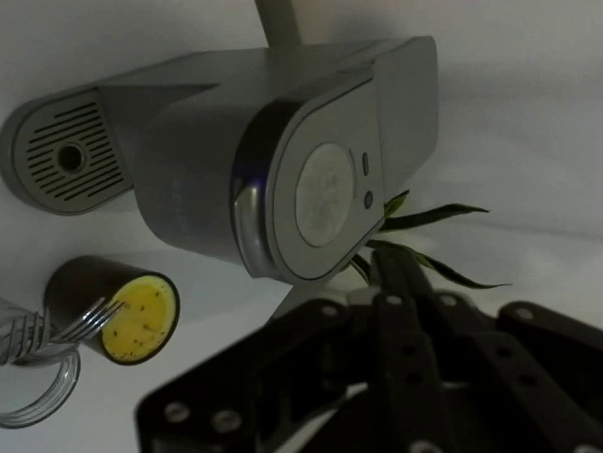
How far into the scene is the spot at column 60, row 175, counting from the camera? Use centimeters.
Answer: Close to 43.5 cm.
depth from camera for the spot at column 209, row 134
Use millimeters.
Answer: Approximately 256 mm.
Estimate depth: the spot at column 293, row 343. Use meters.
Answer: The camera is 0.105 m from the spot at column 293, row 343.
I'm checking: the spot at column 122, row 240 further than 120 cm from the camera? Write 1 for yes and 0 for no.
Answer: 0
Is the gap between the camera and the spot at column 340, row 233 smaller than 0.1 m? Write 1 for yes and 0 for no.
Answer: 0
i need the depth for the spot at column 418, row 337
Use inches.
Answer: It's roughly 4.0 in from the lens.
